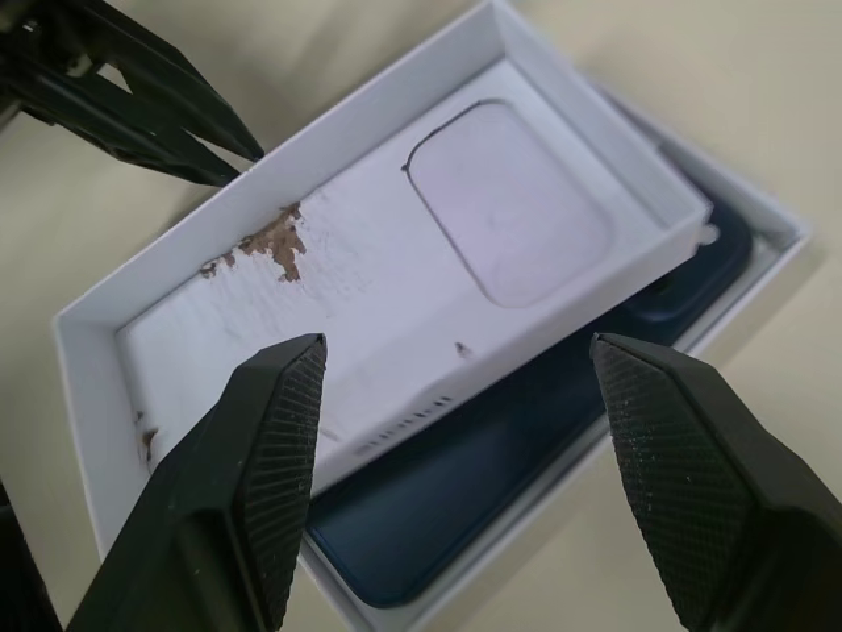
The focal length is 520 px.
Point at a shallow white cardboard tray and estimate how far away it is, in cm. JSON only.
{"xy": [153, 342], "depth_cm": 19.9}
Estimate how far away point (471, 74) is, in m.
0.185
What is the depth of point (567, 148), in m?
0.169
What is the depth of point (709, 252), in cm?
15.2
